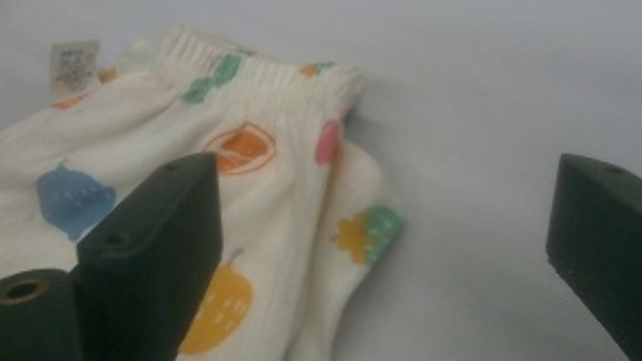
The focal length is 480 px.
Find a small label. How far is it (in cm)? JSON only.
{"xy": [75, 77], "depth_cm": 19.4}
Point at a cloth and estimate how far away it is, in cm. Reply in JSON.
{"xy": [196, 97], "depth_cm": 17.7}
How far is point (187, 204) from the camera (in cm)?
8.1
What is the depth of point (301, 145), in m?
0.149
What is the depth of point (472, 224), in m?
0.147
